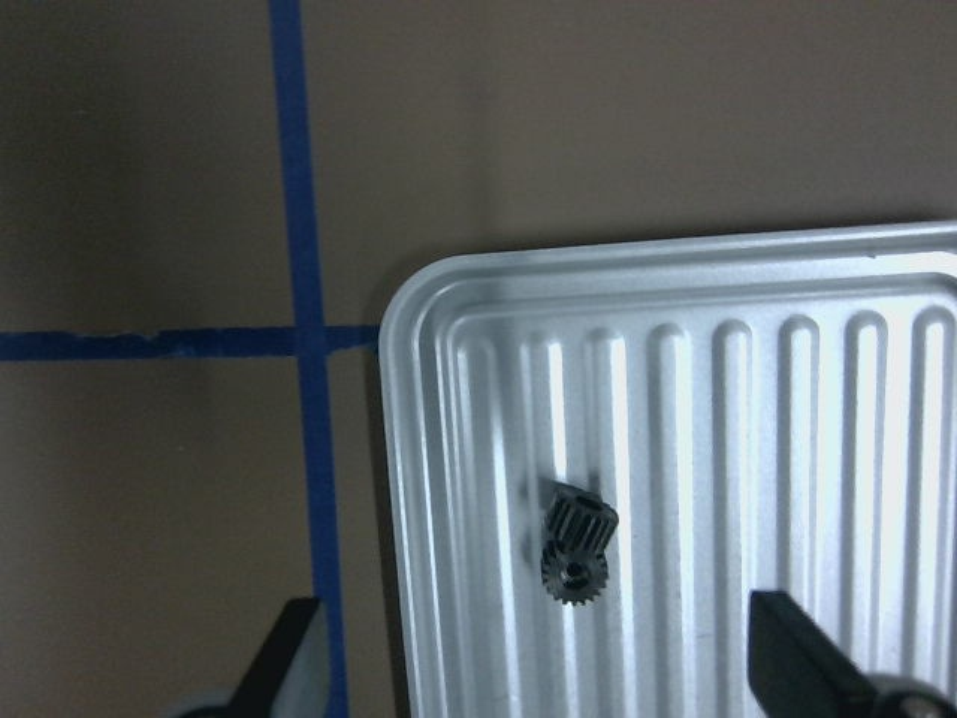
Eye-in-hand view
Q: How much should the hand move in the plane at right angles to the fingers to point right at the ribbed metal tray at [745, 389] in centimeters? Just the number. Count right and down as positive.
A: 7.1, -4.1
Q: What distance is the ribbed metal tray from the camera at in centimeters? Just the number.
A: 21.9
